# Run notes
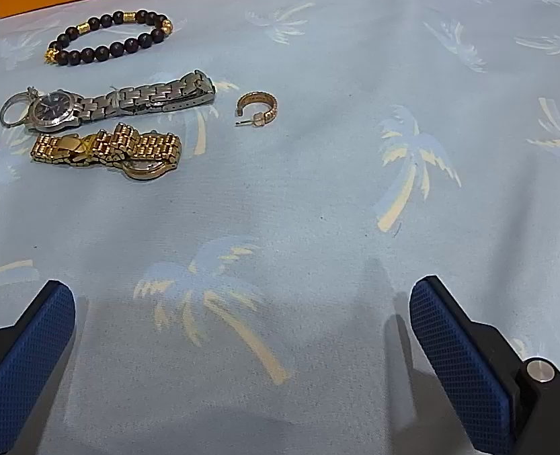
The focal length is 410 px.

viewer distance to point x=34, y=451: 9.5 centimetres
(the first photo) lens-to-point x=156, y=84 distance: 17.6 centimetres
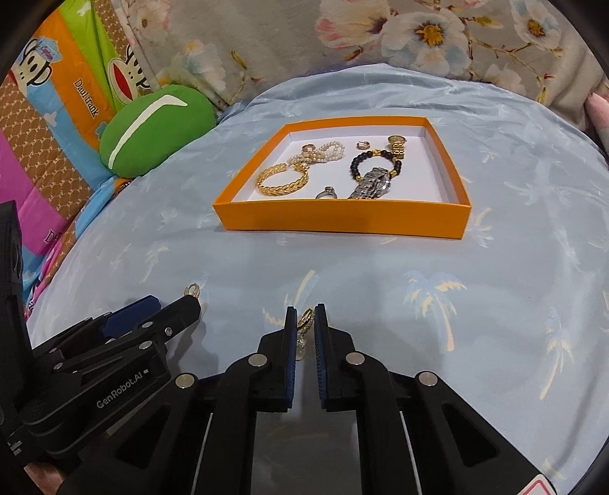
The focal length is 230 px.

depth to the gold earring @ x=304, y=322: 13.6 centimetres
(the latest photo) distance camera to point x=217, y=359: 13.3 centimetres
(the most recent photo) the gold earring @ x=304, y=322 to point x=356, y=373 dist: 6.7 centimetres
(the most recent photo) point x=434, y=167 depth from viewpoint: 21.6 centimetres
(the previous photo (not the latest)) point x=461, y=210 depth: 14.8 centimetres
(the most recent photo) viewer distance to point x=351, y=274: 15.3 centimetres
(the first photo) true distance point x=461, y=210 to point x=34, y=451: 16.6 centimetres
